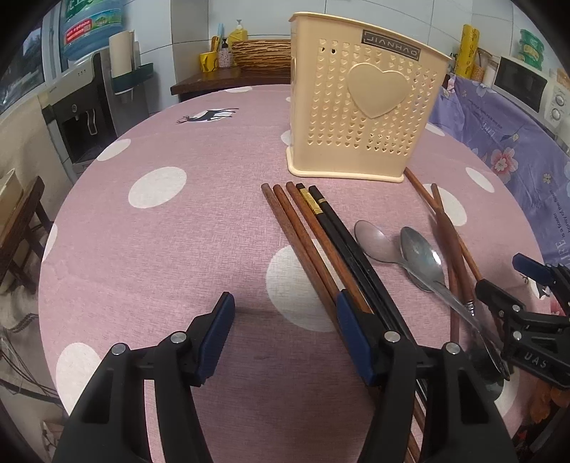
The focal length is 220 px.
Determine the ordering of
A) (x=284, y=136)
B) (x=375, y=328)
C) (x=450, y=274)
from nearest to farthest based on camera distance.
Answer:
(x=375, y=328) < (x=450, y=274) < (x=284, y=136)

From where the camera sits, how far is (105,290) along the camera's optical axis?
0.122 metres

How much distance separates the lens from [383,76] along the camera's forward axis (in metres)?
0.124

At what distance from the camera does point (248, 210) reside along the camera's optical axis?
17.7 centimetres

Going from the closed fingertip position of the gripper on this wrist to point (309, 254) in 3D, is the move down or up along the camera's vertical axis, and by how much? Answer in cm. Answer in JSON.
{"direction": "up", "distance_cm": 2.4}

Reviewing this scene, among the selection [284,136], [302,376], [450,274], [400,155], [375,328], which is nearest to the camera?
[375,328]

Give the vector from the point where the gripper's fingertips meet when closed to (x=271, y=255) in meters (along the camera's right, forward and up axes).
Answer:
(-0.010, 0.020, 0.024)

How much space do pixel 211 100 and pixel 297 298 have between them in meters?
0.455

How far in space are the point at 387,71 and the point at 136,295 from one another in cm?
25.1

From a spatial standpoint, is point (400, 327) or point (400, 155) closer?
point (400, 327)

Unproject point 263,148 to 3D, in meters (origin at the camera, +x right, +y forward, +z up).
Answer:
(-0.026, 0.244, 0.108)

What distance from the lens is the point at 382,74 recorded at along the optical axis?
12.3cm

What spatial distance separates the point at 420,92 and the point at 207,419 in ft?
0.916

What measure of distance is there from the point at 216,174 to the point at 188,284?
0.122m

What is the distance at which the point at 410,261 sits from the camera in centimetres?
13.9

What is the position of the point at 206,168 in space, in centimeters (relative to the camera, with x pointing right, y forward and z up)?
(-8.5, 21.4, 7.5)

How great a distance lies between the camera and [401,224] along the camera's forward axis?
0.577 ft

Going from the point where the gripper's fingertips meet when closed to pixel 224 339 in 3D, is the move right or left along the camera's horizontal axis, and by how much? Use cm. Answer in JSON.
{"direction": "left", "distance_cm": 2.9}

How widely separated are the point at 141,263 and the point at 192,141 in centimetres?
19.3

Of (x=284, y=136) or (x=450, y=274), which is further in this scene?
(x=284, y=136)

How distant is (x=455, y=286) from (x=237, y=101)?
46.0cm

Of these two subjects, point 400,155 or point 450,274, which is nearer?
point 450,274

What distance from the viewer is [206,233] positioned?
16.0cm

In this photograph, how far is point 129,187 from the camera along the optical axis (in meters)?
0.196

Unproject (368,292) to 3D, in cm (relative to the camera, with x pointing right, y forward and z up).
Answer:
(5.3, 13.0, -3.4)

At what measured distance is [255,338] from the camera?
0.377 feet

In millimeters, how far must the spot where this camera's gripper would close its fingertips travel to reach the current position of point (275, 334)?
25
